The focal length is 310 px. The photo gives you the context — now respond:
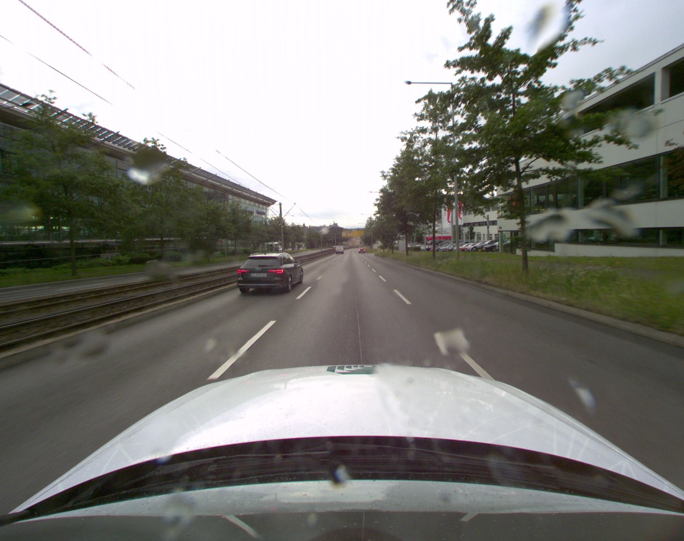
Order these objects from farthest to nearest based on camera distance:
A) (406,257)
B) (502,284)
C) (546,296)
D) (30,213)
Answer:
1. (406,257)
2. (30,213)
3. (502,284)
4. (546,296)

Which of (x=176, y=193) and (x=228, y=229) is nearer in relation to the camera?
(x=176, y=193)

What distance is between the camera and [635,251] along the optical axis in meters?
18.3

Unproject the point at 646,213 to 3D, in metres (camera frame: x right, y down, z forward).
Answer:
(17.64, -3.28, 17.38)

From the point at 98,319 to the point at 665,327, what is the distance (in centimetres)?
1096

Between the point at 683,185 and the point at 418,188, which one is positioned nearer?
the point at 683,185

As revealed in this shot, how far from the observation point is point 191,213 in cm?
4036

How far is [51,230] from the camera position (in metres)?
24.1

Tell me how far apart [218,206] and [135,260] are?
13.5m

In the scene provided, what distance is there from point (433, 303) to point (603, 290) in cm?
405

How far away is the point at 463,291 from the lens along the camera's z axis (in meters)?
10.5

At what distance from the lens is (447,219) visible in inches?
1790

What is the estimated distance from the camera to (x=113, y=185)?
25.2 m

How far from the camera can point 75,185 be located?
903 inches

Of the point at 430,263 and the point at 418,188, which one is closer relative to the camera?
the point at 418,188

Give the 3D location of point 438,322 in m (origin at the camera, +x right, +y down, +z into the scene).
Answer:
(1.98, 1.03, 6.36)

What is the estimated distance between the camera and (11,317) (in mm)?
8526

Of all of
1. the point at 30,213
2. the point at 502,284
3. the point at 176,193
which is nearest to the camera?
the point at 502,284

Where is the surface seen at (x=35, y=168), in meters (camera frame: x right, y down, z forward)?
(-21.83, -7.23, 22.03)

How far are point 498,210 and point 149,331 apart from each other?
39.1 ft

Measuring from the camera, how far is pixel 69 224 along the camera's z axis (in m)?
23.8

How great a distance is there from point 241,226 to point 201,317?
5553 centimetres

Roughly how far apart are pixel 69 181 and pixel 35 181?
182 cm
